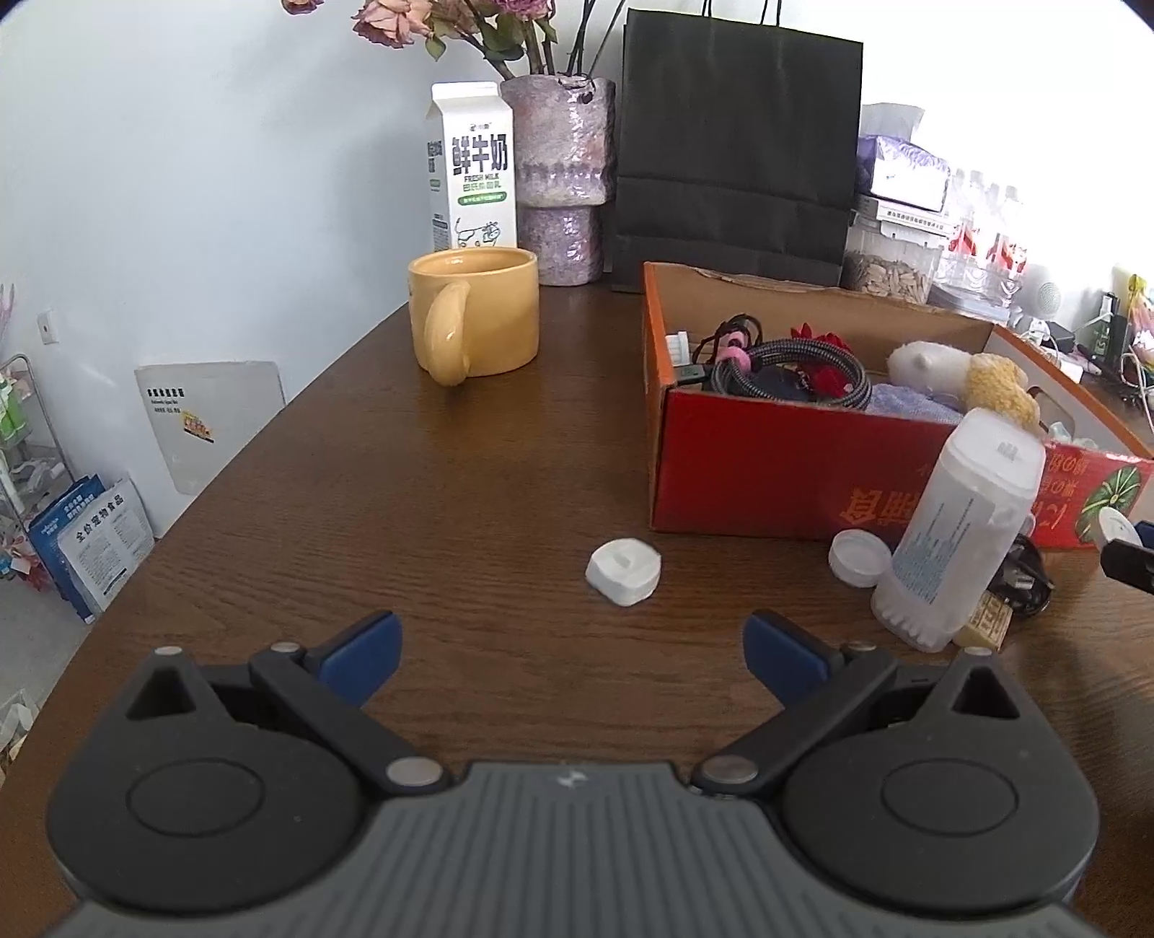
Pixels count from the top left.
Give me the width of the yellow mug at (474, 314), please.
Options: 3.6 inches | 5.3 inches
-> 3.6 inches
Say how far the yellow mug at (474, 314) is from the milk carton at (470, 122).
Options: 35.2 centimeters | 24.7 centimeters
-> 24.7 centimeters
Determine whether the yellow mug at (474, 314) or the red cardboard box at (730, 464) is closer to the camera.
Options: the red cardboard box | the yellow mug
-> the red cardboard box
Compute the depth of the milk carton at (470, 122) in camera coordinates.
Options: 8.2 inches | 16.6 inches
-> 16.6 inches
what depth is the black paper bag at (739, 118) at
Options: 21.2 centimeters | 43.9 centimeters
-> 43.9 centimeters
